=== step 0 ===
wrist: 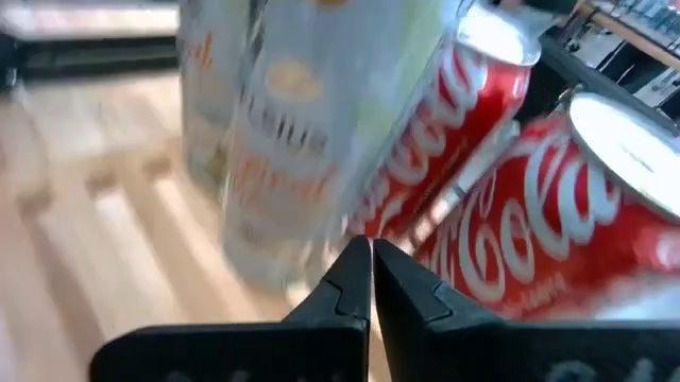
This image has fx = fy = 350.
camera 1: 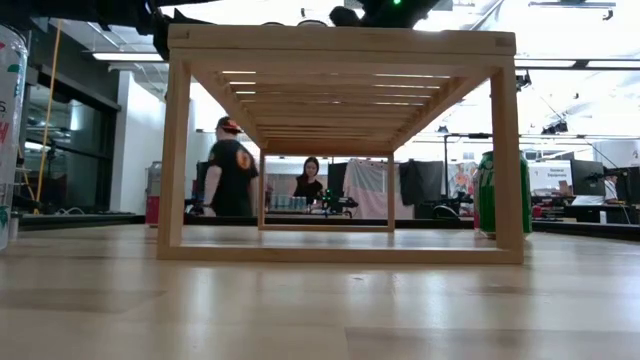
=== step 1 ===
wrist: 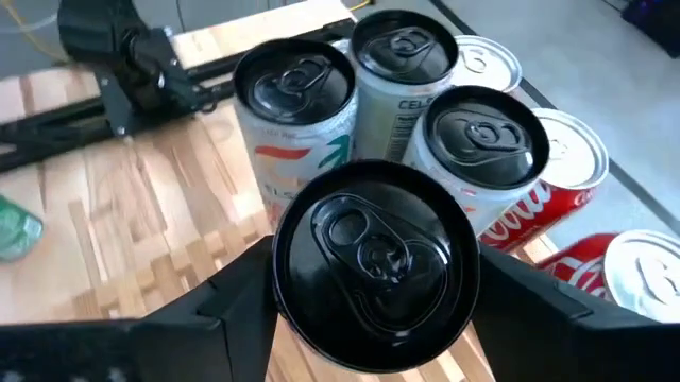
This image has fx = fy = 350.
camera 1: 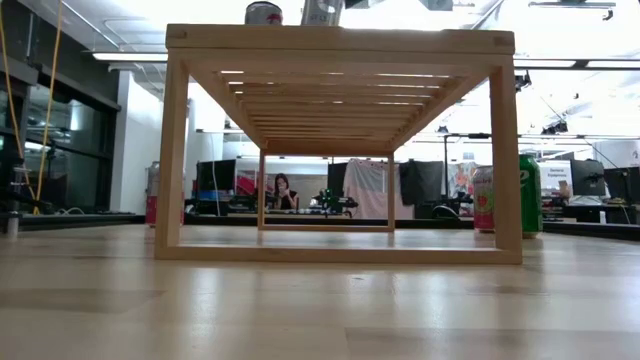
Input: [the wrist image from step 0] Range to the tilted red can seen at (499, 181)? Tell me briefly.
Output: About 11.8 centimetres from the camera.
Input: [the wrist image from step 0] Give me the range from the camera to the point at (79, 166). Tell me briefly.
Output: Roughly 17.8 centimetres from the viewpoint.
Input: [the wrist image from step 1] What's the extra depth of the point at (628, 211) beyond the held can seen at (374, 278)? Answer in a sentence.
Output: The gap is 142.2 centimetres.
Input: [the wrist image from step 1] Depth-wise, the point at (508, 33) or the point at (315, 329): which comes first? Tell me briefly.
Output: Should be the point at (315, 329).
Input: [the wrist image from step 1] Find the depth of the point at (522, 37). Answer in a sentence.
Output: The point at (522, 37) sits about 204.4 centimetres away.
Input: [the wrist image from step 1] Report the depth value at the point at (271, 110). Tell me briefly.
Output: Estimated at 14.0 centimetres.
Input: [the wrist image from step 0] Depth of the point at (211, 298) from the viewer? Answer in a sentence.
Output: The point at (211, 298) sits about 15.7 centimetres away.
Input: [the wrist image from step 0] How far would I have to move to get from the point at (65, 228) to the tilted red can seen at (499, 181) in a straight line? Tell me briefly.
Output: Close to 18.6 centimetres.
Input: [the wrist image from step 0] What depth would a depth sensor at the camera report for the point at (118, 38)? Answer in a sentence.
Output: The point at (118, 38) sits about 49.0 centimetres away.
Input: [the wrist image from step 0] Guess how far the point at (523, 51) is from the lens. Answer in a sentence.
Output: Its depth is about 13.1 centimetres.
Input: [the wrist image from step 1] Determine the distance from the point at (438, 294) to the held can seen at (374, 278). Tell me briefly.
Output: 1.6 centimetres or so.
